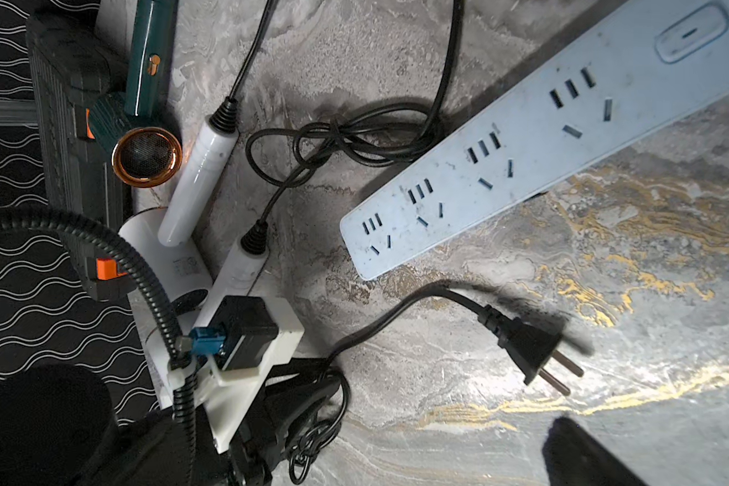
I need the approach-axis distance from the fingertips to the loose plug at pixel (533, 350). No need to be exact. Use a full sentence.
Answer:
Only counting the approach direction, the loose plug at pixel (533, 350) is forward of the fingertip plane by 9 cm.
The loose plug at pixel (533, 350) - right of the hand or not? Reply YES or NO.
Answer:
YES
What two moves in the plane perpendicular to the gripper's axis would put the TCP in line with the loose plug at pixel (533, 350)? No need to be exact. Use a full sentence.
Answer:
Aligning the claw with the loose plug at pixel (533, 350) in the gripper frame takes 9 cm right and 5 cm down.
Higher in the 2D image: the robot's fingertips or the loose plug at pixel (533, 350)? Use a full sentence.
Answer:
In the 2D image, the loose plug at pixel (533, 350) appears higher than the robot's fingertips.
